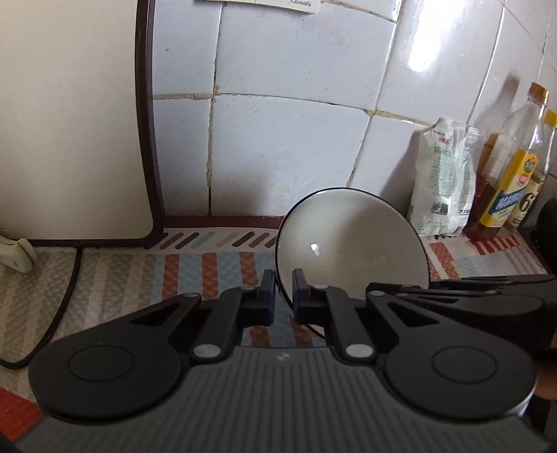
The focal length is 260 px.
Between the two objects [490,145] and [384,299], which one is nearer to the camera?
[384,299]

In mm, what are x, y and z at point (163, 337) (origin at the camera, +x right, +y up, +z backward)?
(-33, -35, -62)

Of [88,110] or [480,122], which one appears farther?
[480,122]

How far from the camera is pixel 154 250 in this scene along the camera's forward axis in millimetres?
221

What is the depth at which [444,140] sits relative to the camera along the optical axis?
0.251 m

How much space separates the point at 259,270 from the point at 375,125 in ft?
0.597

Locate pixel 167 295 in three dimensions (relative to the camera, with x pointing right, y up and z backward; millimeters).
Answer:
(-93, -66, -191)

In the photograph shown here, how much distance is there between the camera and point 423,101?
0.229 metres

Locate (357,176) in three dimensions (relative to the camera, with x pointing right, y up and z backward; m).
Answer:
(0.086, 0.043, -0.282)

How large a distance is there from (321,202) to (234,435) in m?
0.170

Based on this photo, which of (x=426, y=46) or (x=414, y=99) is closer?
(x=426, y=46)

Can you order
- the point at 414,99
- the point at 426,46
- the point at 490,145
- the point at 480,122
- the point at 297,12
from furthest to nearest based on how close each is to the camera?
the point at 490,145, the point at 480,122, the point at 414,99, the point at 426,46, the point at 297,12

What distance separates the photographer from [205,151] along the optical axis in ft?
0.741

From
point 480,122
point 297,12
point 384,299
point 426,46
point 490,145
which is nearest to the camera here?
point 384,299

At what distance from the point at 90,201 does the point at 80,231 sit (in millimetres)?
40

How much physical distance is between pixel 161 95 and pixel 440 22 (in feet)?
0.899

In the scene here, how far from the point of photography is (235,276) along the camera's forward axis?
0.712 ft

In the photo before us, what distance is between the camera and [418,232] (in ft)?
0.955

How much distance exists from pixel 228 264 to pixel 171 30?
0.664 ft

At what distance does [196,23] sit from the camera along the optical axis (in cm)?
14.8

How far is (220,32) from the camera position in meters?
0.158

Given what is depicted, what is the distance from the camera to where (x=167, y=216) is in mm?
255

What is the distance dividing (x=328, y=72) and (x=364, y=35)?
49 mm
